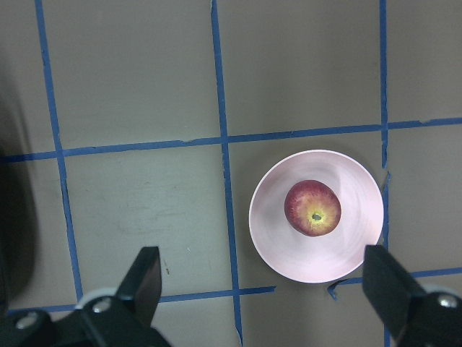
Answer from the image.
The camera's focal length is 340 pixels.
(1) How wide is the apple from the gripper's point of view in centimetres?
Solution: Somewhere near 7.3 centimetres.
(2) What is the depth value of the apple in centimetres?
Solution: Roughly 43.4 centimetres.
